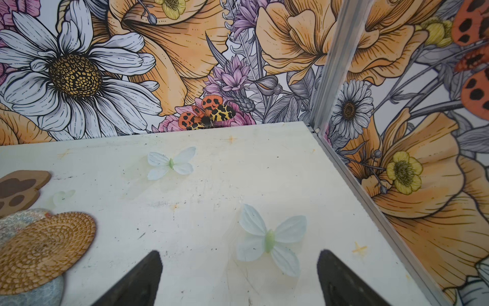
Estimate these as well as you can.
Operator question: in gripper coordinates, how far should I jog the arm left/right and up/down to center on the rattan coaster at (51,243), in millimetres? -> 261 millimetres to the left / 115 millimetres down
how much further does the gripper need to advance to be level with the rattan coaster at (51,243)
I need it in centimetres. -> about 10.7 centimetres
